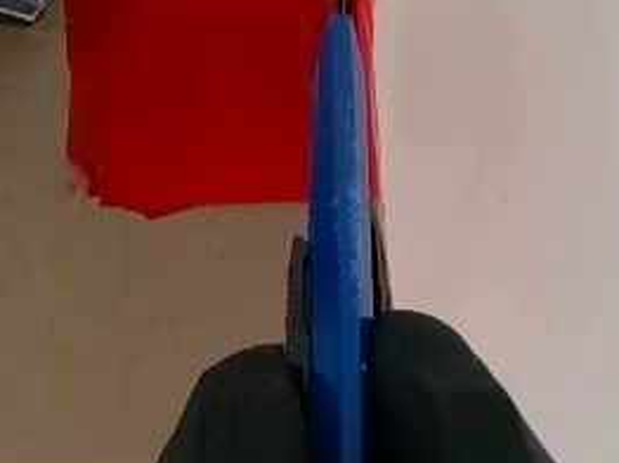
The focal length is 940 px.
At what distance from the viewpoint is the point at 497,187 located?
20.7 centimetres

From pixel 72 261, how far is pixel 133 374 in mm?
18

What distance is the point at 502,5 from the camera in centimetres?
21.4

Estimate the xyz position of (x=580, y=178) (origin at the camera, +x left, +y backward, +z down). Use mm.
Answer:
(-59, -207, -11)

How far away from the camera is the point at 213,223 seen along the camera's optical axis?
12.7 cm

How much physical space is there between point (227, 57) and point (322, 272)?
51 millimetres

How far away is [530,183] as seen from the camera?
8.15 inches

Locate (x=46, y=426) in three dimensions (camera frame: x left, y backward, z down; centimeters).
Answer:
(3.6, -12.4, 2.6)

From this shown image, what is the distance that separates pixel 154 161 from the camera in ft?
0.420

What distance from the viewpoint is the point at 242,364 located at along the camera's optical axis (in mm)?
81

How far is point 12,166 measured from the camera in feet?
0.424

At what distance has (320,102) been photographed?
0.104m

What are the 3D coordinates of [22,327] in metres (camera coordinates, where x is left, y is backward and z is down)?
(0.039, -0.126, 0.013)

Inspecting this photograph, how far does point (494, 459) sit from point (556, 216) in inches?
5.80

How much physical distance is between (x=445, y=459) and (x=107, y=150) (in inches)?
3.09

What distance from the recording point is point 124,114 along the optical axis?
0.424 feet
